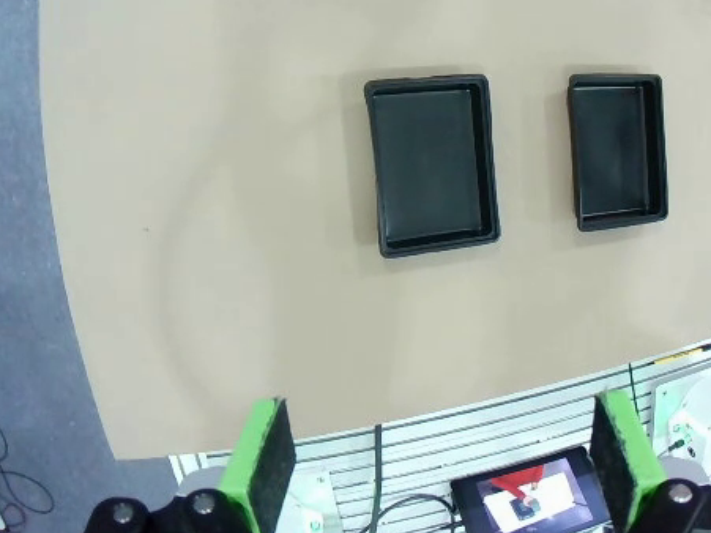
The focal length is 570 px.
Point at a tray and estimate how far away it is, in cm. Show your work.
Position in the image: (429, 122)
Edges: (425, 79), (441, 250)
Size in the image = √((441 - 425)² + (250 - 79)²) = 172 px
Physical size ≈ 18.9 cm
Depth = focal length × physical size / size in the image = 570 × 18.9 / 172 = 62.6 cm
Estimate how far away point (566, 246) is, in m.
0.705
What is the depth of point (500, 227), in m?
0.675
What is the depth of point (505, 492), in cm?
85.1
